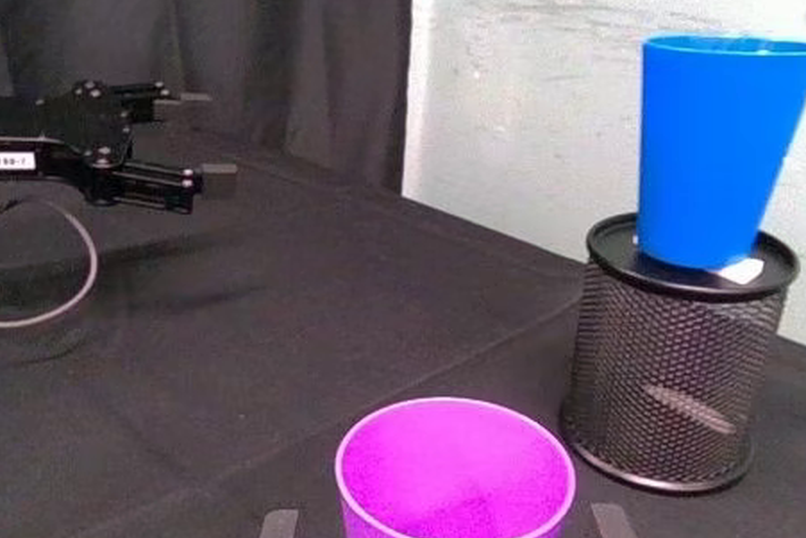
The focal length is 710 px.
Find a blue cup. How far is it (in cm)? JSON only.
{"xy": [724, 99], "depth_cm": 23.9}
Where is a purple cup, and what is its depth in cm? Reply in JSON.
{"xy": [454, 487], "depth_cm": 22.2}
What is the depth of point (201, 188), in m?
0.38
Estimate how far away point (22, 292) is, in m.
0.46
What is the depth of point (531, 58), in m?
0.86
